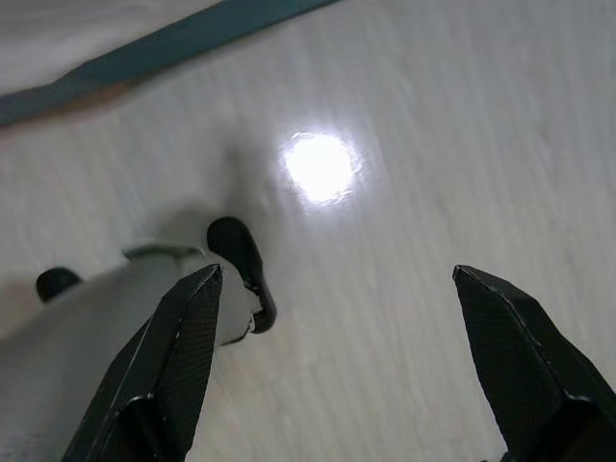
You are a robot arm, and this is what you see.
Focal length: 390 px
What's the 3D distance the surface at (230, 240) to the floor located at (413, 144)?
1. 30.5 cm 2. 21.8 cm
1
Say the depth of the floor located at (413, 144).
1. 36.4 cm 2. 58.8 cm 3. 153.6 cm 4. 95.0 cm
2
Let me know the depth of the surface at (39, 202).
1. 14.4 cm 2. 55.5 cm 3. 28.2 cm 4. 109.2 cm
2
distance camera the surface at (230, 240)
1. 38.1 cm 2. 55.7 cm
2
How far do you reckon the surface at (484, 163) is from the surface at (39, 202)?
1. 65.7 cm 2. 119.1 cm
1
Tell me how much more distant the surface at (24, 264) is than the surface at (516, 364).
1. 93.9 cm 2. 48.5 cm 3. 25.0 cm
2
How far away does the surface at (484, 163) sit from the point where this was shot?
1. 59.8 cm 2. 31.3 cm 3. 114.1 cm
1
